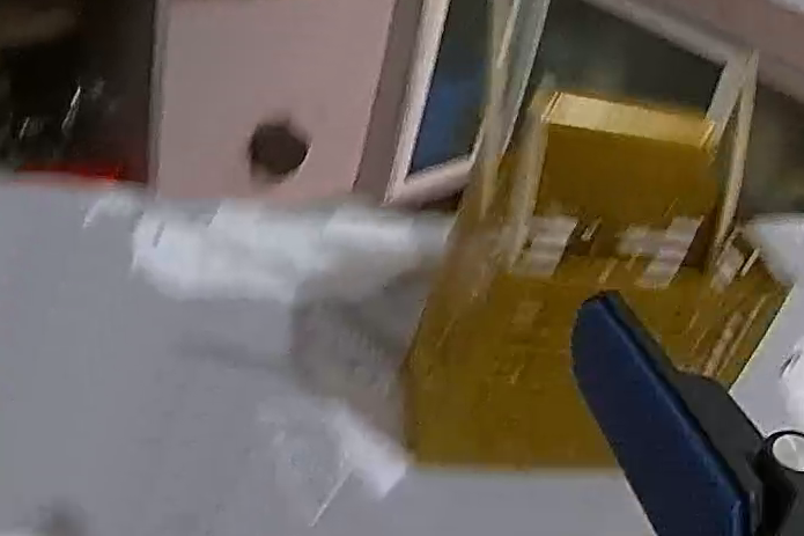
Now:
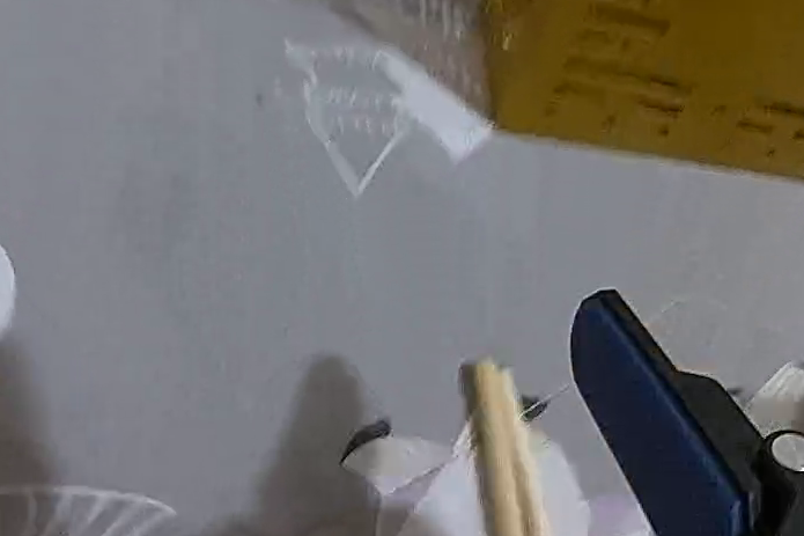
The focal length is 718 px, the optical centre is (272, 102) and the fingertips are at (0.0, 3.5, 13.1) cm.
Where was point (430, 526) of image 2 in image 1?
out of view
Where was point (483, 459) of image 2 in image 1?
out of view
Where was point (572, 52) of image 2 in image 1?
[481, 380]
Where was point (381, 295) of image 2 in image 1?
out of view
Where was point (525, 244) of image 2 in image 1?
out of view
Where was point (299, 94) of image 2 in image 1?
[266, 451]
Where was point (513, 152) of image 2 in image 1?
[428, 479]
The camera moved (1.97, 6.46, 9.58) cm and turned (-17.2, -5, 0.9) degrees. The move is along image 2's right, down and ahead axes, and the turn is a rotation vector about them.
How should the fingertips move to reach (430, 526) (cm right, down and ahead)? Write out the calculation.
In image 1: out of view, so can't triangulate
Depth by eye: about 14.2 cm
Right of the camera: about 3.7 cm
Down from the camera: about 9.8 cm
From the fingertips = (right, down, depth) - fingertips = (3.7, 9.8, 14.2) - (0.0, 3.5, 13.1) = (3.7, 6.3, 1.1) cm
Would closing now pinch that exact spot? no
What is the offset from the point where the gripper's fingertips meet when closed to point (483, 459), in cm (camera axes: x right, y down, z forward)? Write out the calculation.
In image 1: out of view, so can't triangulate
Depth by eye: about 15.4 cm
Right of the camera: about 5.1 cm
Down from the camera: about 8.7 cm
From the fingertips = (right, down, depth) - fingertips = (5.1, 8.7, 15.4) - (0.0, 3.5, 13.1) = (5.1, 5.2, 2.3) cm
Would closing now pinch that exact spot? no
